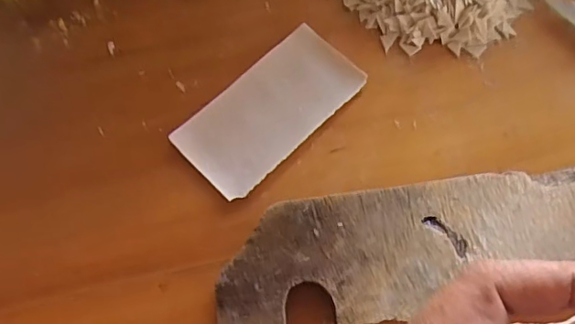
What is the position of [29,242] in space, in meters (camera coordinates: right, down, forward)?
(-0.127, 0.039, 0.260)

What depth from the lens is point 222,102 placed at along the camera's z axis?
0.28 m

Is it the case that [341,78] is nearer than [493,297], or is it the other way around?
[493,297]

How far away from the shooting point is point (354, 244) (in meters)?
0.24

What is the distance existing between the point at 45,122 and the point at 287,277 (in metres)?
0.15

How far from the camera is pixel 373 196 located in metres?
0.25

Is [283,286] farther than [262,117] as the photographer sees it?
No

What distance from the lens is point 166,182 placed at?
0.27m

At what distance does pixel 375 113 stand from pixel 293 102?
4.4 cm

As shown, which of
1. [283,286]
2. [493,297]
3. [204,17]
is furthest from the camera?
[204,17]

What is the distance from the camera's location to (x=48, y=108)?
0.28 metres

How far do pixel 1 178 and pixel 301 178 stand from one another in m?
0.15

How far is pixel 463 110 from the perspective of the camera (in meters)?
0.28

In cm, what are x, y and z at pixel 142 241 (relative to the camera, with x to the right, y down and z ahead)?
(-7.1, 3.9, 25.7)

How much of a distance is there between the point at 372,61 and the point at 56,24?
0.586ft

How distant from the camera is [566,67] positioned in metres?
0.28

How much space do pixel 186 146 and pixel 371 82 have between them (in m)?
0.10

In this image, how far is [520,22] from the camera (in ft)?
0.97

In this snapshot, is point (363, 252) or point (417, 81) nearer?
point (363, 252)

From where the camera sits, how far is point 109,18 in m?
0.30

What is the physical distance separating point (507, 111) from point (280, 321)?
6.35 inches

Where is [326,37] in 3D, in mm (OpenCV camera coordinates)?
(22, -69, 294)

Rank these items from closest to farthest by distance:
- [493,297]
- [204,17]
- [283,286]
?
[493,297], [283,286], [204,17]
